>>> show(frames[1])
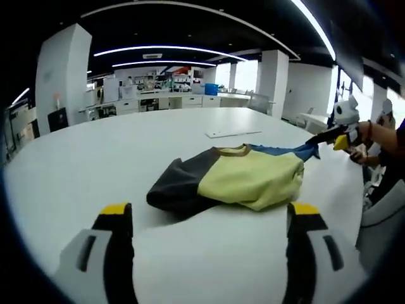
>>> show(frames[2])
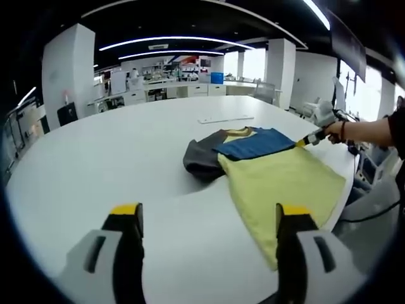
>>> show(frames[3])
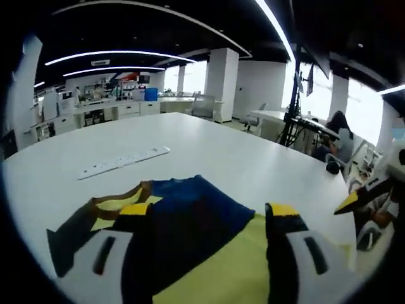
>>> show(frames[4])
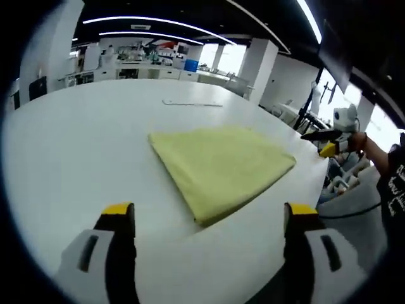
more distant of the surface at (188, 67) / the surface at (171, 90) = the surface at (188, 67)
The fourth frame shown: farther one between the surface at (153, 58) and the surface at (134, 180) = the surface at (153, 58)
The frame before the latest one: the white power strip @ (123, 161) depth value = 318 mm
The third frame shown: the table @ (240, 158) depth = 415 mm
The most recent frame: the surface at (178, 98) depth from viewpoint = 589 mm
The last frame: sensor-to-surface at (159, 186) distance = 198 mm
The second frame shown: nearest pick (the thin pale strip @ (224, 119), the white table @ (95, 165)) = the white table
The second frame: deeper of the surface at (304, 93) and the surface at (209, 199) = the surface at (304, 93)
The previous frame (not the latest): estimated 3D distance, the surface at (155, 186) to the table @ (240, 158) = 271 mm
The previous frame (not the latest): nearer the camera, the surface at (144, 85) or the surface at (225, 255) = the surface at (225, 255)
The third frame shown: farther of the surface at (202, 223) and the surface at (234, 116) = the surface at (234, 116)
